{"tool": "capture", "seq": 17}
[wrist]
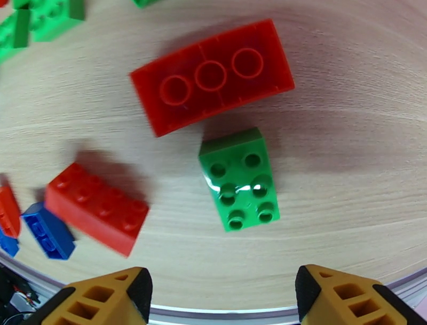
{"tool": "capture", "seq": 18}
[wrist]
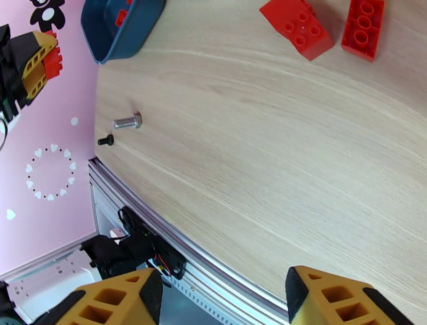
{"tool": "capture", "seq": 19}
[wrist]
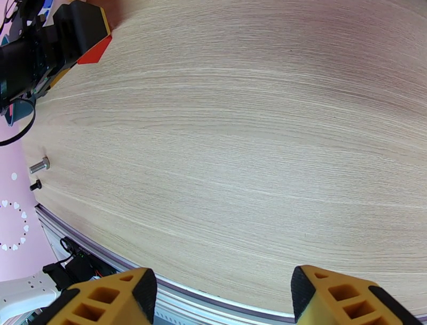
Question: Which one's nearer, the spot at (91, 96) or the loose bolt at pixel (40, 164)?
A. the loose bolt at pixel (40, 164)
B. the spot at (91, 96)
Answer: B. the spot at (91, 96)

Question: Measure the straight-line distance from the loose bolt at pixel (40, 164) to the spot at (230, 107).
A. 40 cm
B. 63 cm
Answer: A. 40 cm

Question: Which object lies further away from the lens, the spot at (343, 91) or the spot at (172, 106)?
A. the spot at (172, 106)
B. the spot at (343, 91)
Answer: A. the spot at (172, 106)

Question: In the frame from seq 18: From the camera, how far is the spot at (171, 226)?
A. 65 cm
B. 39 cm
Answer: B. 39 cm

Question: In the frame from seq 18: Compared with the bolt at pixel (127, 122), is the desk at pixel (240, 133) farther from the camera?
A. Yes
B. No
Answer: B. No

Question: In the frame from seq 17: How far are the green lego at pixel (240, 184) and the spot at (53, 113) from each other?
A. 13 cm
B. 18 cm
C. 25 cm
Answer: A. 13 cm

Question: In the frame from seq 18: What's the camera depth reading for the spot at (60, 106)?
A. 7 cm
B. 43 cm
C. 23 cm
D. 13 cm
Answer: B. 43 cm

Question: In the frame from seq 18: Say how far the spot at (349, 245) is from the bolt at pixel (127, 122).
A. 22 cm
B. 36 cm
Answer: B. 36 cm

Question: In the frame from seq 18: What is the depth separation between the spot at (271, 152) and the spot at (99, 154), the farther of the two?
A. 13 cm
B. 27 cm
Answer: B. 27 cm

